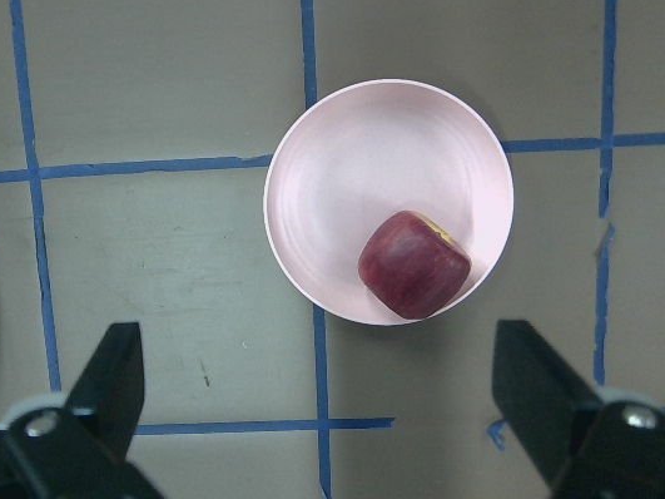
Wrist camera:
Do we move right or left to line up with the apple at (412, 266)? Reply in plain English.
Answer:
In the photo, the apple at (412, 266) is found to the right of the gripper.
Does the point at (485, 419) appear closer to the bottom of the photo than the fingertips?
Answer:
Yes.
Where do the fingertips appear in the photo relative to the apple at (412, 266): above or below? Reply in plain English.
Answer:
The fingertips appear below the apple at (412, 266) in the photo.
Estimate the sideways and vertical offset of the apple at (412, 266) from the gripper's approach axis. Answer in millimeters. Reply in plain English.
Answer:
Aligning the claw with the apple at (412, 266) in the gripper's own frame takes 81 millimeters right and 63 millimeters down.
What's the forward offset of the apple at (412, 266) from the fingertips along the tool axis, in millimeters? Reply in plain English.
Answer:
The approach depth from the fingertips to the apple at (412, 266) is about 249 millimeters.
